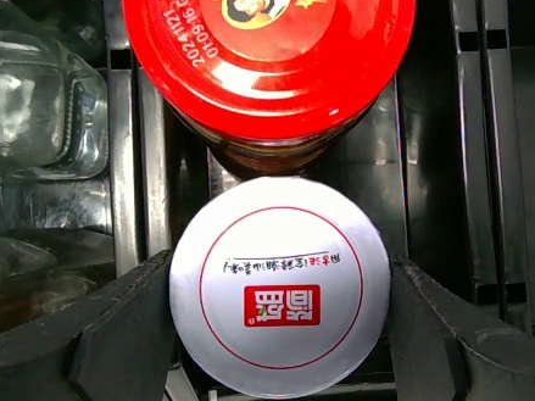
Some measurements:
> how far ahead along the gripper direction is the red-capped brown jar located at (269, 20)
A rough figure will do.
15 mm
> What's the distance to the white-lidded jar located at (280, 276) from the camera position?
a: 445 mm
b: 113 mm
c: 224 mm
b
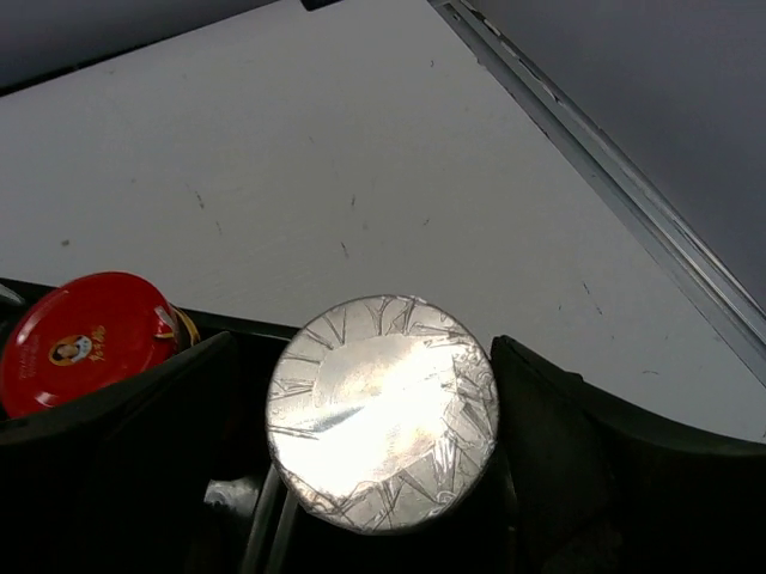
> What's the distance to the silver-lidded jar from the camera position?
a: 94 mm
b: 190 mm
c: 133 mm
c
